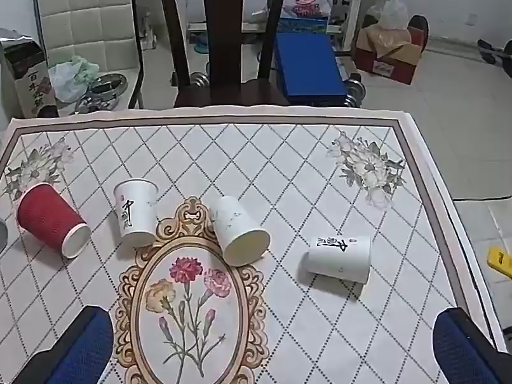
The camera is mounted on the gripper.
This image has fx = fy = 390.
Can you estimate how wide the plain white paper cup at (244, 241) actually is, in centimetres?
6.2 cm
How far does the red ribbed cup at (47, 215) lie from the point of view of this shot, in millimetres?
524 mm
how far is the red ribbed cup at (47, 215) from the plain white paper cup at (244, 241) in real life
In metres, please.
0.305 m
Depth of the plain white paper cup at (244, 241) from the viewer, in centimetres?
54.6 cm
